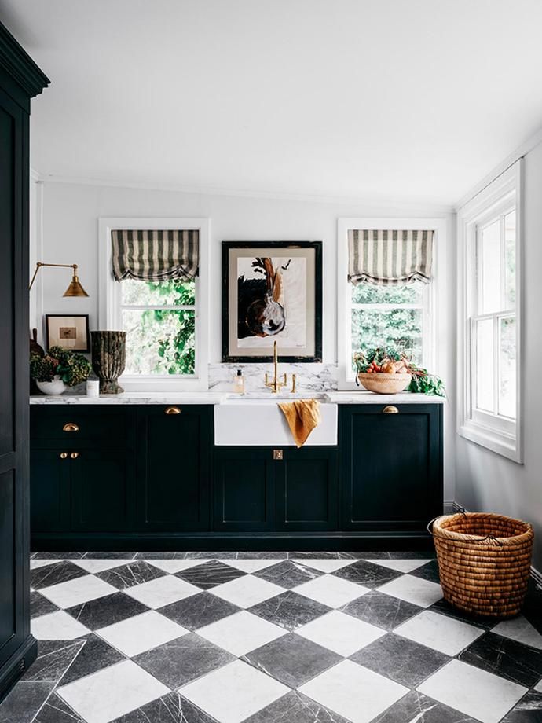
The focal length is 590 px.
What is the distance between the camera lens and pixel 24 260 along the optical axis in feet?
7.80

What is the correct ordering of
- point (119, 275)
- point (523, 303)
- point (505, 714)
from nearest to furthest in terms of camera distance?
1. point (505, 714)
2. point (523, 303)
3. point (119, 275)

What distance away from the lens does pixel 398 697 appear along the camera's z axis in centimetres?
218

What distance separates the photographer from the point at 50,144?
143 inches

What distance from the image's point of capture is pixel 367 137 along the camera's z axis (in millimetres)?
3332

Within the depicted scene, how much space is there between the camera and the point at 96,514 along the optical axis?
3.79 metres

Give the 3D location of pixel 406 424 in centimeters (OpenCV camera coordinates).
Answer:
(89, 41, 385)

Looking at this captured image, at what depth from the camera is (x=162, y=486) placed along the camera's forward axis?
381 cm

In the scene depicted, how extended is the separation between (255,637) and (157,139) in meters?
2.75

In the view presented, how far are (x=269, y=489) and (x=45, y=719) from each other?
1968 mm

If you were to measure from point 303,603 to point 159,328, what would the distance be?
7.71 feet

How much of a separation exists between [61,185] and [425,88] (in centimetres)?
281

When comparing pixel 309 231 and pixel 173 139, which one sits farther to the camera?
pixel 309 231

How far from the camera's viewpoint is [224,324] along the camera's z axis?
445cm

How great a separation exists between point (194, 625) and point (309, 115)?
2594mm

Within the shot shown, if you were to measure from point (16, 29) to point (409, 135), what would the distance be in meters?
2.01

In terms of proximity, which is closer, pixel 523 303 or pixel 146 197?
pixel 523 303

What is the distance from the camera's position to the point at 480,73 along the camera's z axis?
2.52m

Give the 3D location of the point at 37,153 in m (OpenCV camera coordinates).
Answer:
(-1.52, -1.35, 3.82)

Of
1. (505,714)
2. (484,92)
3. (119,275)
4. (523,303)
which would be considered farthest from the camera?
(119,275)

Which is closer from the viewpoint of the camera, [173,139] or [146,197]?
[173,139]

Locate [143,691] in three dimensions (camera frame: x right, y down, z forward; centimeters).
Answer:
(-48, 125, 223)

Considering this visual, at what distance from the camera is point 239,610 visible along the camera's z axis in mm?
2936
